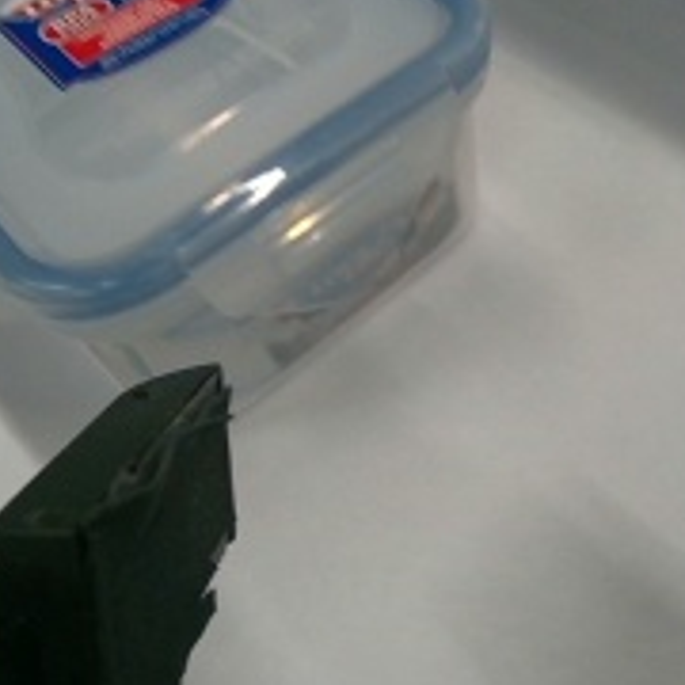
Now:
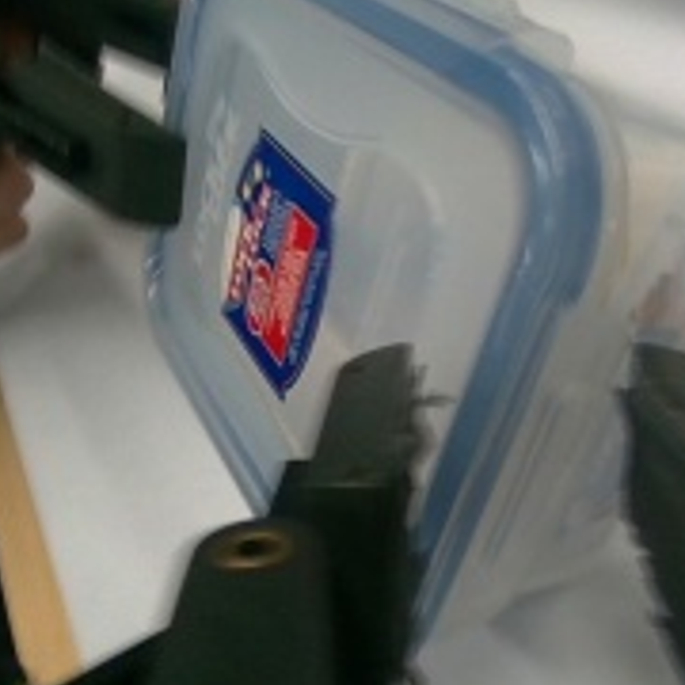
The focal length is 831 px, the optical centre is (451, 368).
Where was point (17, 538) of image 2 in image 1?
out of view
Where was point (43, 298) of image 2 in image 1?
out of view
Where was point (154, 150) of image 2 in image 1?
moved
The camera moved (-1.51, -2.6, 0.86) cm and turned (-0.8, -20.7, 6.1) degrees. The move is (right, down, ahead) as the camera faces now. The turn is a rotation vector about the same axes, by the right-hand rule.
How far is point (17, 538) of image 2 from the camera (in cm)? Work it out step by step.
Same point in image 1: out of view, so can't triangulate
Estimated depth ≈ 24.3 cm
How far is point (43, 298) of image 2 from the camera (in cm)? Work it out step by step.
Same point in image 1: out of view, so can't triangulate
Estimated depth ≈ 29.5 cm
